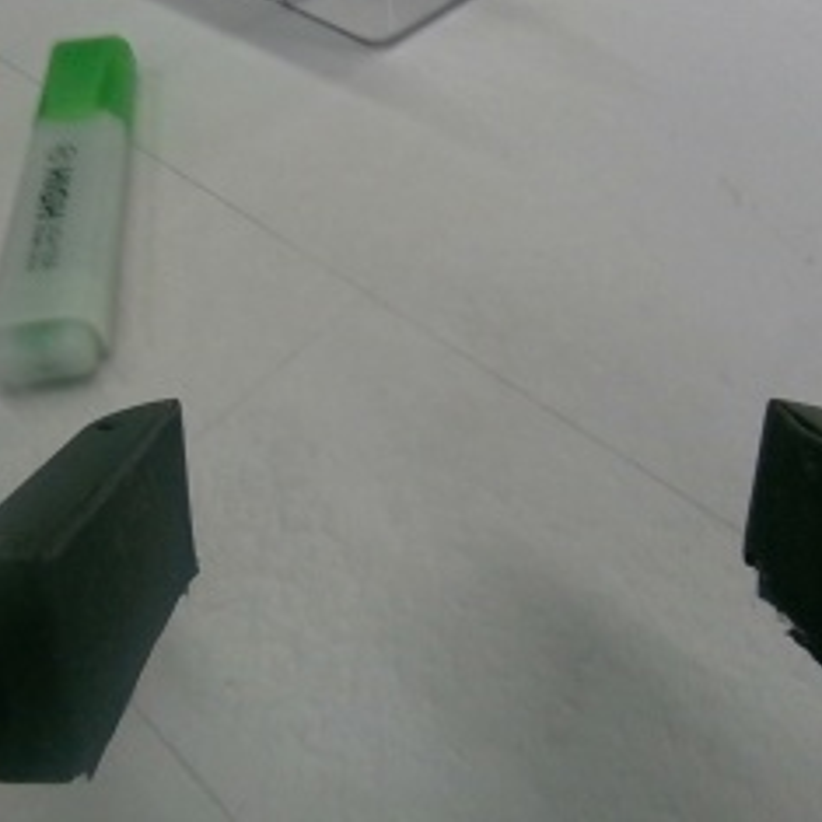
The real-world width of the highlighter is close to 26mm.
From the viewpoint of this photo, the highlighter is 176mm away.
